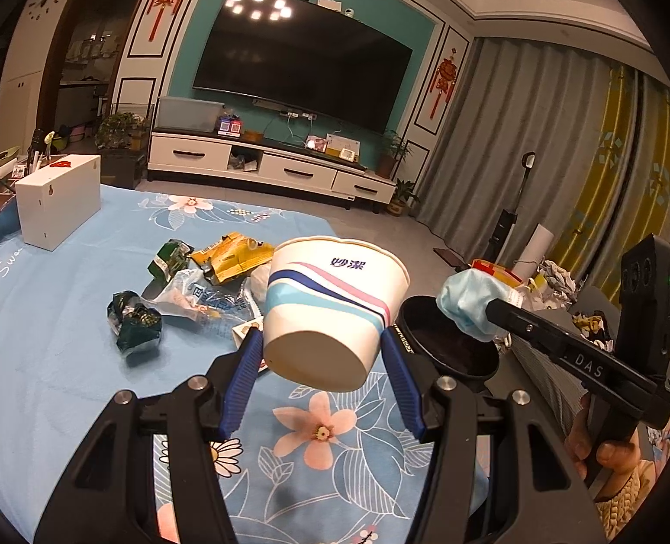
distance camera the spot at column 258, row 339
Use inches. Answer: around 4.3 in
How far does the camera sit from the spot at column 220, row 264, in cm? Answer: around 30.3 cm
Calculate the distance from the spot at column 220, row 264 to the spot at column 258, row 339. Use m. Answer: around 0.225 m
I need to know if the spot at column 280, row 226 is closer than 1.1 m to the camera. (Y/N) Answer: Y
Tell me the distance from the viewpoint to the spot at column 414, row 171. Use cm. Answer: around 256.1 cm
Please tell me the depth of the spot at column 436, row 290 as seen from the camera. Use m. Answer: around 1.551 m
